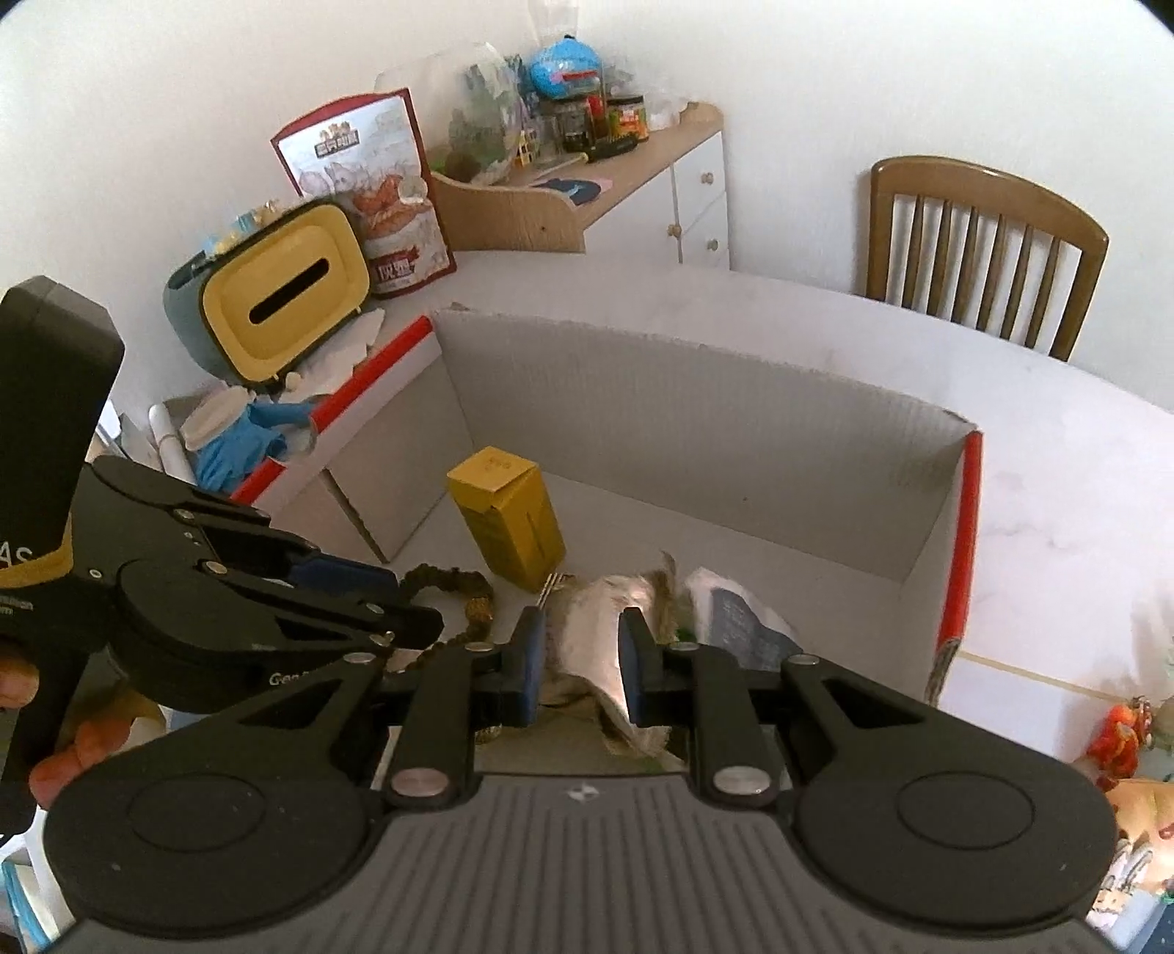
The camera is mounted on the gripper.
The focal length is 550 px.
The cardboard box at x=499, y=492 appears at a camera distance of 9 inches.
